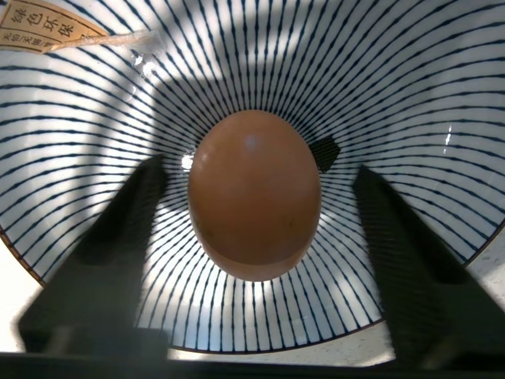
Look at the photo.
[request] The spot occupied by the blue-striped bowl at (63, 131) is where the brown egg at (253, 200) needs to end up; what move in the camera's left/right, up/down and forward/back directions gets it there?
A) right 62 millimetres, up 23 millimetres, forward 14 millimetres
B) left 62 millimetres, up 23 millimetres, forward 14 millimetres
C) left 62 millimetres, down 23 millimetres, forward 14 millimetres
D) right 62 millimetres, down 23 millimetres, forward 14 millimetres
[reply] B
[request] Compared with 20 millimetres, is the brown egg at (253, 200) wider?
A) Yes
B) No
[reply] A
